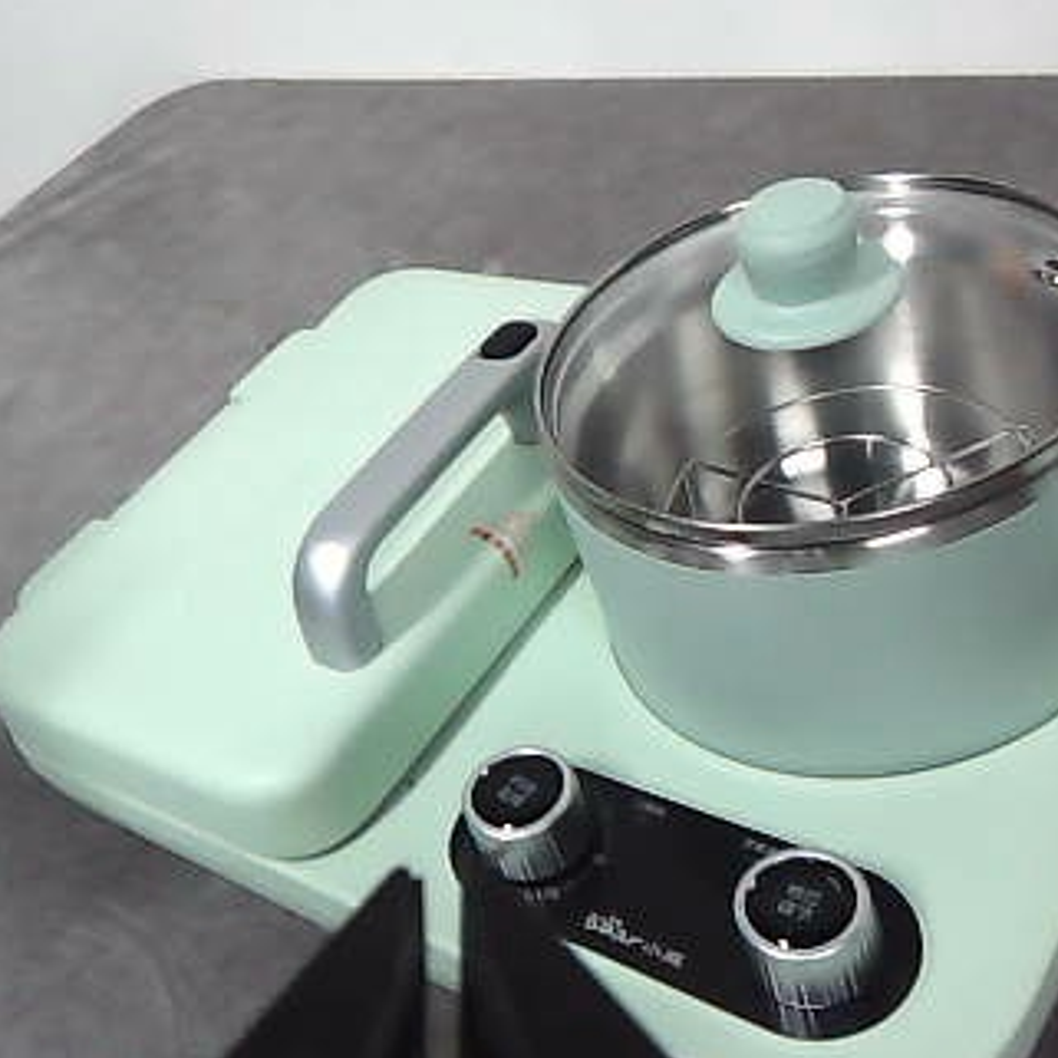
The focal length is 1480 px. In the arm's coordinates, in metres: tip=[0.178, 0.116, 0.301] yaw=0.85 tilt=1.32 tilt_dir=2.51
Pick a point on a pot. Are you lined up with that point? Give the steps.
Pot: at (855, 614)
Spot straight below the gripper: below the picture
Offset right in the picture ≈ 0.054 m
Offset up in the picture ≈ 0.203 m
Picture right, in the arm's axes = (cos(yaw), sin(yaw)) = (cos(0.85), sin(0.85)) = (0.660, 0.751)
Picture up, in the arm's axes = (-sin(yaw), cos(yaw)) = (-0.751, 0.660)
Move = offset right × picture right + offset up × picture up = 0.054 × (0.660, 0.751) + 0.203 × (-0.751, 0.660) = (-0.117, 0.175) m
Goal = tip + move = (0.178, 0.116) + (-0.117, 0.175) = (0.061, 0.291) m
Length of the move = √((-0.117)² + 0.175²) = 0.211 m
Lined up (within 0.02 m)? 0.211 ≥ 0.02, so no
